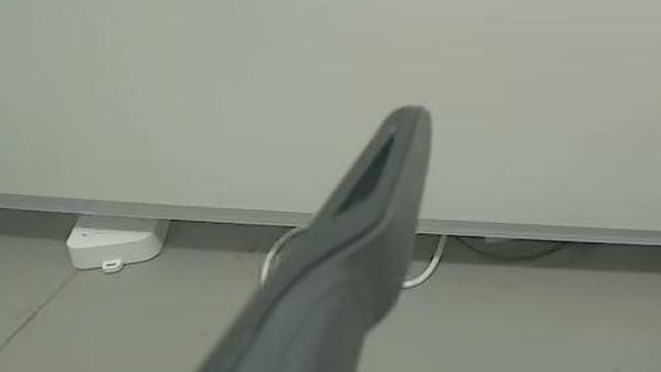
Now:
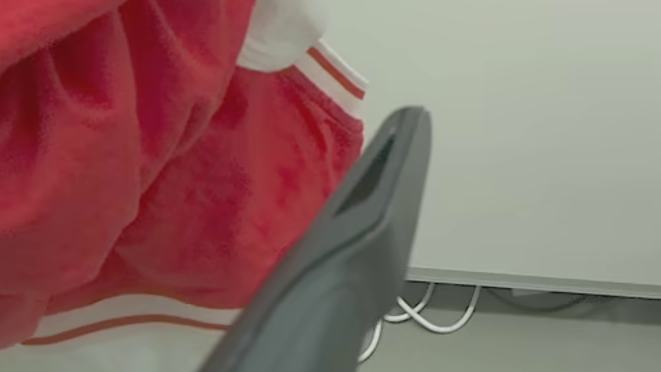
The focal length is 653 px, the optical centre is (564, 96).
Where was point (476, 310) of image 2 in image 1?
[442, 259]
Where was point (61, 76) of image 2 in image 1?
out of view
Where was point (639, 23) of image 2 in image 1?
out of view
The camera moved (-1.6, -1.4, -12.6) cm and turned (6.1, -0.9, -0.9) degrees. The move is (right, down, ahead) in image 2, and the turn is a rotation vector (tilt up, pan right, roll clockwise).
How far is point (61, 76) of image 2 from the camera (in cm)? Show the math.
Match in image 1: out of view, so can't triangulate
Depth by eye ≈ 13.3 cm
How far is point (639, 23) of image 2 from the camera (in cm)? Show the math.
Match in image 1: out of view, so can't triangulate
Depth by eye ≈ 68.3 cm
